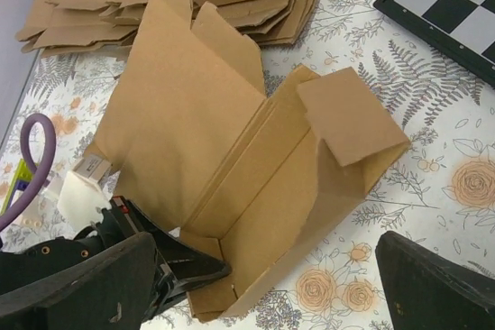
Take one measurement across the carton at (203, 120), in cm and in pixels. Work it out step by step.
Physical span ~ 24.6 cm
Endpoints: (132, 46), (319, 240)
Apparent span = sqrt((319 - 132)**2 + (240 - 46)**2) = 269 px
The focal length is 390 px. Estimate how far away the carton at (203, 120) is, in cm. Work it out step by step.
Depth = focal length * physical span / apparent span = 390 * 24.6 / 269 = 35.7 cm
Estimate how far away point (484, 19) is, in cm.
34.3
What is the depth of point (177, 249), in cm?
37.2
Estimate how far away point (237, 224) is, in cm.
42.2
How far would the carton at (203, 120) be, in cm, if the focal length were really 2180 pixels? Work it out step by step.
Depth = focal length * physical span / apparent span = 2180 * 24.6 / 269 = 199.4 cm
